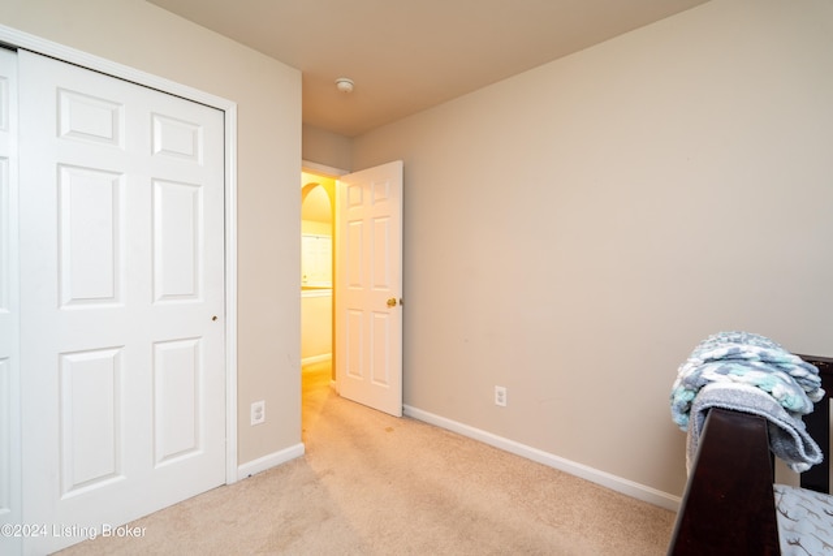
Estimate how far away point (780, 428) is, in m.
0.808
